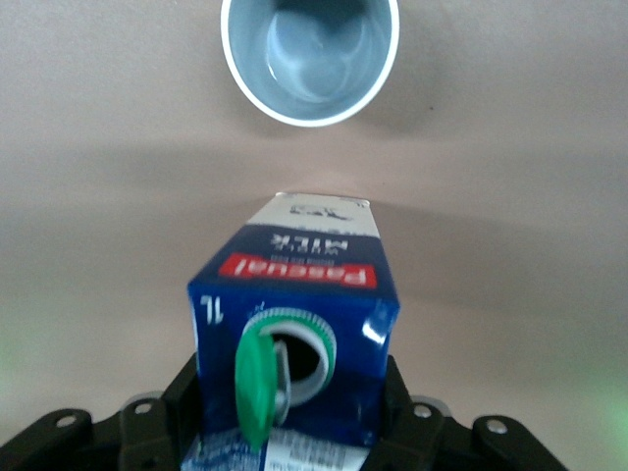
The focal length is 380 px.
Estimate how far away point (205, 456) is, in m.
0.131
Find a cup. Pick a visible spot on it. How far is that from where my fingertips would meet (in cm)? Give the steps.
Where the fingertips would meet: pixel (293, 383), depth ≈ 16.4 cm
Cup: pixel (310, 61), depth ≈ 26.1 cm
Forward = object depth − fingertip depth = 26.1 − 16.4 = 9.7 cm
Right of the fingertips ≈ 0.6 cm
Down from the fingertips ≈ -18.5 cm
Total distance = √(forward² + right² + down²) = √(9.7² + 0.6² + (-18.5)²) = 20.9 cm
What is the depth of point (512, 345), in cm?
34.4
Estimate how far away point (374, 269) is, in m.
0.149
